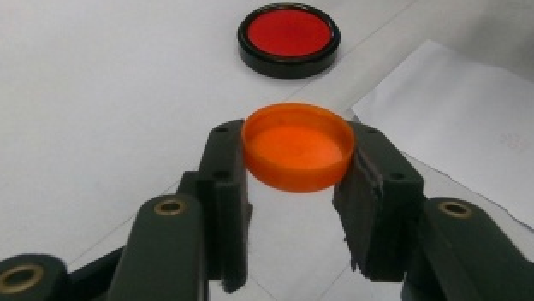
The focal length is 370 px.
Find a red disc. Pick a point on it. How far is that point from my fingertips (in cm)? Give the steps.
Where the fingertips would meet: at (283, 172), depth ≈ 10.8 cm
Red disc: at (288, 33), depth ≈ 24.8 cm
Ahead = object depth - fingertip depth = 24.8 - 10.8 = 14.0 cm
Right of the fingertips ≈ 0.9 cm
Down from the fingertips ≈ -9.9 cm
Total distance = sqrt(ahead^2 + right^2 + down^2) = sqrt(14.0^2 + 0.9^2 + (-9.9)^2) = 17.2 cm
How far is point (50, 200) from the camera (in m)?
0.185
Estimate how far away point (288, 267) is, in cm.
16.7
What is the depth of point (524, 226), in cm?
18.0
